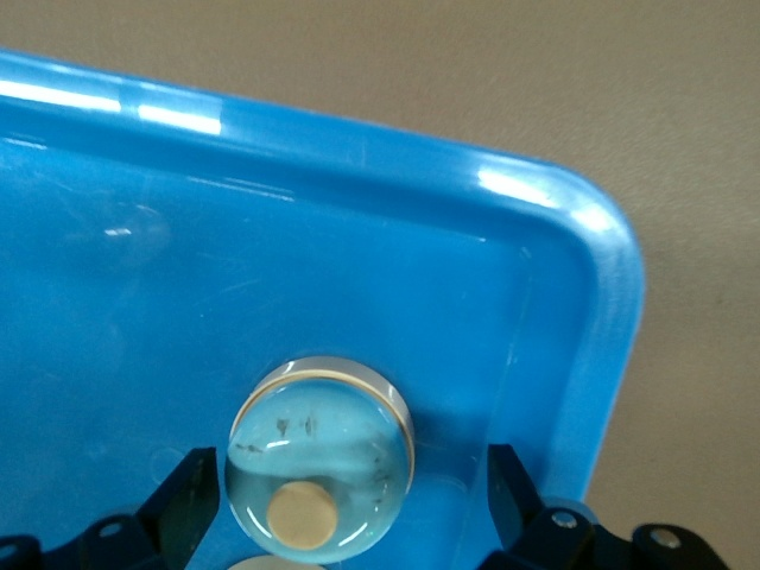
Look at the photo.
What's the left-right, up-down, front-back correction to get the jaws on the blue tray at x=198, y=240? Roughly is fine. 51 mm left / 76 mm up / 0 mm forward
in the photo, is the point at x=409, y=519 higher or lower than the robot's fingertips lower
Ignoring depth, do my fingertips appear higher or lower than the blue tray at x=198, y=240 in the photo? lower
